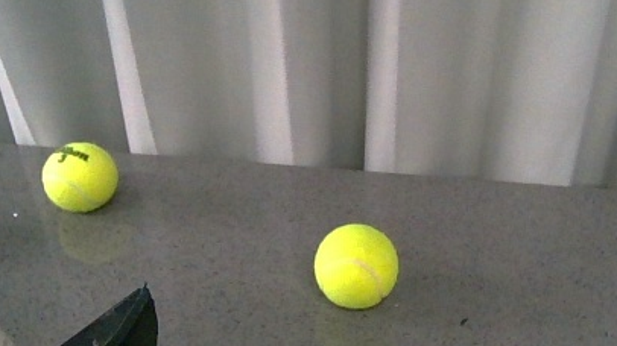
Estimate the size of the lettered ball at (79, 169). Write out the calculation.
Physical size ~ 6.7 cm
Edges: (79, 143), (79, 211)
Size in pixels = 211 - 143 = 68 px
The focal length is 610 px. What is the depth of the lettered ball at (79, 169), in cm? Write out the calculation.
Distance = focal length * physical size / size in pixels = 610 * 6.7 / 68 = 60.1 cm
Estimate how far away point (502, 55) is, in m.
0.633
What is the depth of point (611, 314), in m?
0.495
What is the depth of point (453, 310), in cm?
49.6
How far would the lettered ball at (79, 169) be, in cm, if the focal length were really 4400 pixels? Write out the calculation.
Distance = focal length * physical size / size in pixels = 4400 * 6.7 / 68 = 433.5 cm
